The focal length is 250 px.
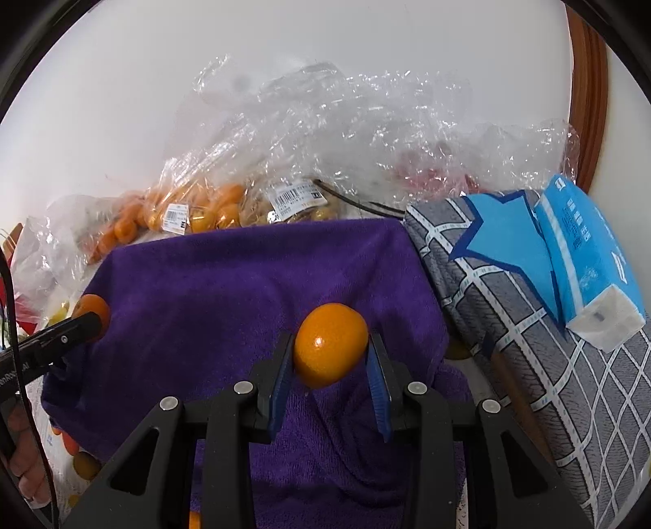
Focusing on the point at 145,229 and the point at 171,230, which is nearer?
the point at 171,230

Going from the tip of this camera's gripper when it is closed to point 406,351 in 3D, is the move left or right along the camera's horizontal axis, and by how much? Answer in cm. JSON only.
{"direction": "right", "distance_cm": 4.3}

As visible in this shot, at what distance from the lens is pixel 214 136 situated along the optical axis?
27.3 cm

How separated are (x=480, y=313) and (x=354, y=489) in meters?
0.122

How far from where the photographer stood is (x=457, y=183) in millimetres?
225

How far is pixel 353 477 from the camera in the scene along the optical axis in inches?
3.91

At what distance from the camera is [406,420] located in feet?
0.214

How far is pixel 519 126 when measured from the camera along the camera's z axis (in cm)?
25.4

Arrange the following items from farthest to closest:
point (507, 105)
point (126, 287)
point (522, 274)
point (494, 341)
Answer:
point (507, 105) > point (126, 287) > point (522, 274) > point (494, 341)

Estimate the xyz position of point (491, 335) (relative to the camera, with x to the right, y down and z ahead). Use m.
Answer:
(0.093, 0.034, 0.120)

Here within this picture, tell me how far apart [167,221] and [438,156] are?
0.348 meters

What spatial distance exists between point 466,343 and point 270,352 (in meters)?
0.135

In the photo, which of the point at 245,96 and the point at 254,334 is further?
the point at 245,96

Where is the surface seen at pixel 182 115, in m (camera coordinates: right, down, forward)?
(-0.214, -0.233, 0.258)

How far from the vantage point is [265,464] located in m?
0.108

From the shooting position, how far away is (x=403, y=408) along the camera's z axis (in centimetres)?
6.9

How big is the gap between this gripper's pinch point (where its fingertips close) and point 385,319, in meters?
0.050

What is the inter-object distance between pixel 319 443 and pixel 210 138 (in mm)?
358

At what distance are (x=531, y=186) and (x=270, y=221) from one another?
33.1cm

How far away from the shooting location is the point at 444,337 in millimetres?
123

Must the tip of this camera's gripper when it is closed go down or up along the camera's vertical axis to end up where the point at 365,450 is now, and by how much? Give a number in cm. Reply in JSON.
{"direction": "down", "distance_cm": 5.7}

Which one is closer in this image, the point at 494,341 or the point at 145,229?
the point at 494,341

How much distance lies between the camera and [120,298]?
20.2cm

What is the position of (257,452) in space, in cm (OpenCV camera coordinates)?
(-4.2, 10.2, 11.4)

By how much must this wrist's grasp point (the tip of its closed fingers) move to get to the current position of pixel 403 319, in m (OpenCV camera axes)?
(0.045, -0.009, 0.023)

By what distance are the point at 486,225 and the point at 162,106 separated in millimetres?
435

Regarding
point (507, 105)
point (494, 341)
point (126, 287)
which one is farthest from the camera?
point (507, 105)
